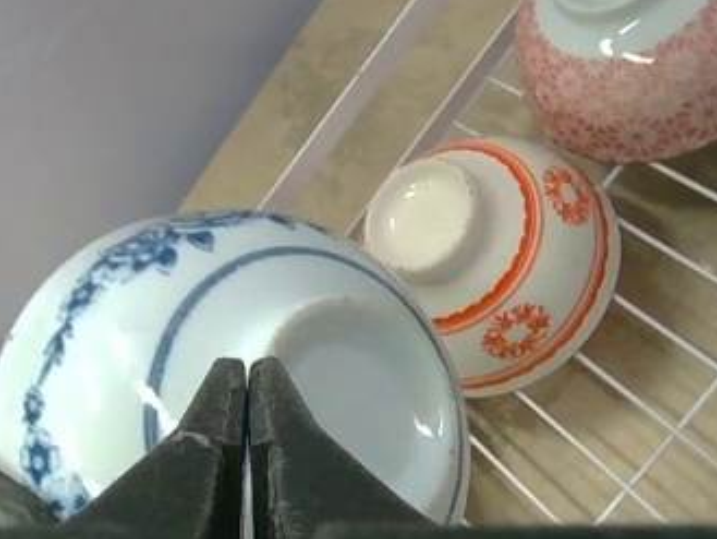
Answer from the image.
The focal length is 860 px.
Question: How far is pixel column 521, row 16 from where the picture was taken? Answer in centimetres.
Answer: 37.2 centimetres

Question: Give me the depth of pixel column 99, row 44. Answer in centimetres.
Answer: 54.0 centimetres

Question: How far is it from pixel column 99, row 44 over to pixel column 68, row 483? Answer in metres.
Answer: 0.442 metres

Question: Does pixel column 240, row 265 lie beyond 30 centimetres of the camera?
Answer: no

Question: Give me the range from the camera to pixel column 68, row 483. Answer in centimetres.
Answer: 15.6 centimetres

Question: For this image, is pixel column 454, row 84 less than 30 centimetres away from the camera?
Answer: no

